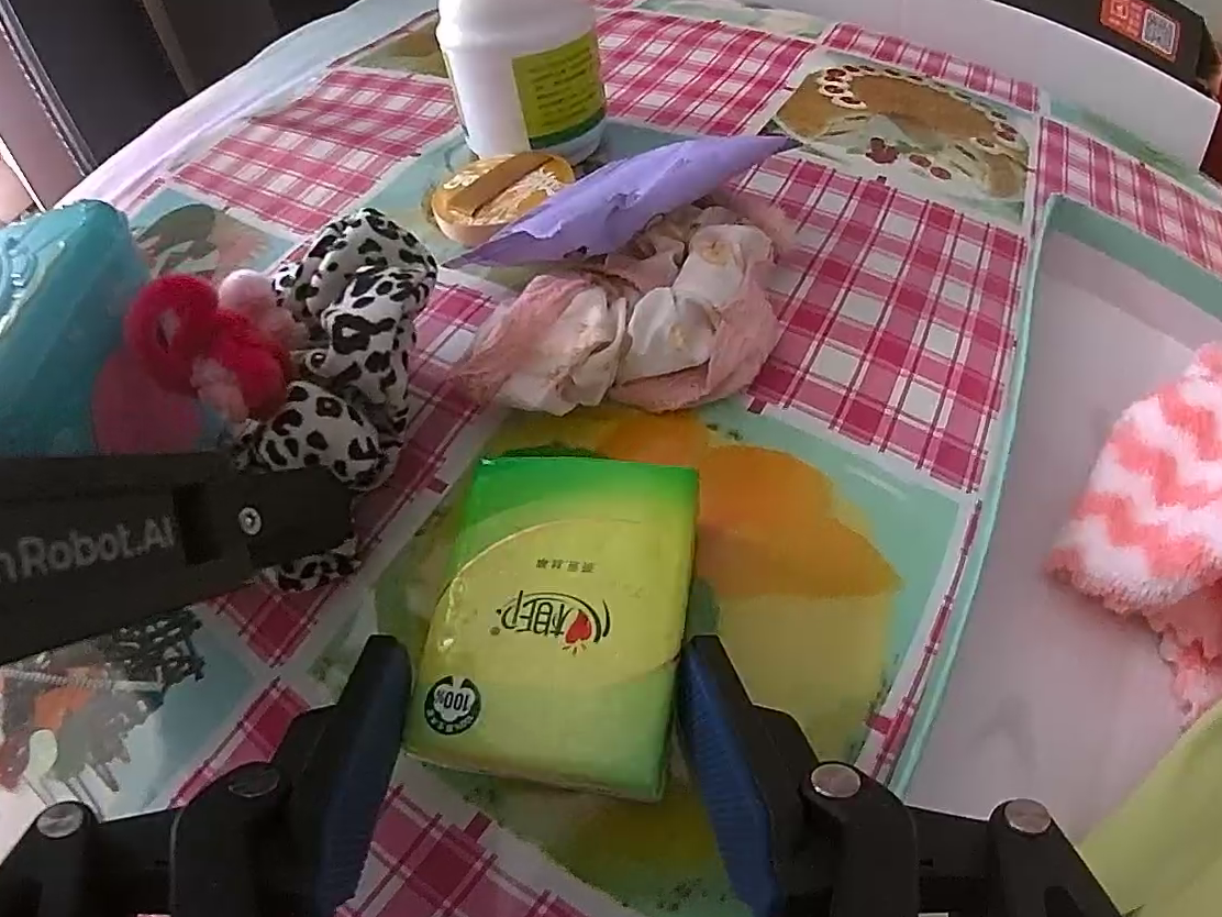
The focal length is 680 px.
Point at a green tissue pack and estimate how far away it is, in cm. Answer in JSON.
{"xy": [568, 622], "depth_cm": 11.7}
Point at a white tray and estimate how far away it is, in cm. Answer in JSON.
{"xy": [1107, 315], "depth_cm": 15.8}
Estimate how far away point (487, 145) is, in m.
0.238
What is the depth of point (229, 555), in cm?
7.5
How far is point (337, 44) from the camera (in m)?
0.375
